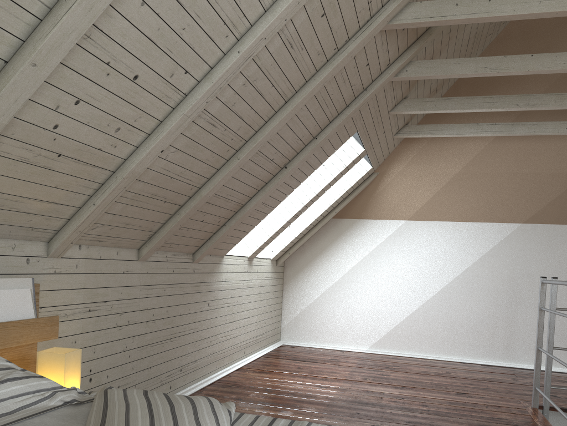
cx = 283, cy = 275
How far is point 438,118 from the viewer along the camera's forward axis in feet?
13.1

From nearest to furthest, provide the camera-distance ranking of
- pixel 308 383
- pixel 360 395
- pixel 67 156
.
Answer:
1. pixel 67 156
2. pixel 360 395
3. pixel 308 383

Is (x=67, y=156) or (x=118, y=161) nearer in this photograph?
(x=67, y=156)

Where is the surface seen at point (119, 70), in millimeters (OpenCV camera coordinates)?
(-450, -566, 1339)

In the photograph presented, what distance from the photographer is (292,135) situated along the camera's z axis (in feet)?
8.21

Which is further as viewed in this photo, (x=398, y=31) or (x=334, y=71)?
(x=398, y=31)

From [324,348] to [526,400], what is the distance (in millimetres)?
2005

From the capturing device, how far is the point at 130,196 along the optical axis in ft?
6.27

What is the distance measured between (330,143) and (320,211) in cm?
137

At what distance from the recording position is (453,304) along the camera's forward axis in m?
4.54

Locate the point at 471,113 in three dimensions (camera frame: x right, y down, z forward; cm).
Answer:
(151, -131, 392)

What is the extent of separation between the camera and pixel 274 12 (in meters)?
1.55

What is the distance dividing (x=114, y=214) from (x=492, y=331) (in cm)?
368

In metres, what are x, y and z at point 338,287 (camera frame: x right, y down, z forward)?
(0.54, 0.11, 4.82)

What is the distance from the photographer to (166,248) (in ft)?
8.49

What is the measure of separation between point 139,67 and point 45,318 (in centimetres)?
82

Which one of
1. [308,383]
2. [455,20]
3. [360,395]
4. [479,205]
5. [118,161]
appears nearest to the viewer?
[118,161]

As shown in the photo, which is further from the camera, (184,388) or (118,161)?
(184,388)

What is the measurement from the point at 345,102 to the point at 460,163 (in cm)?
196

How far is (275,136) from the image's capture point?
2377 millimetres

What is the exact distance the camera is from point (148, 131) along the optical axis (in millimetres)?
1654

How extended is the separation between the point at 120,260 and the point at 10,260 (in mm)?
624

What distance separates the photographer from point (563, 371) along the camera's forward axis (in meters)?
4.27
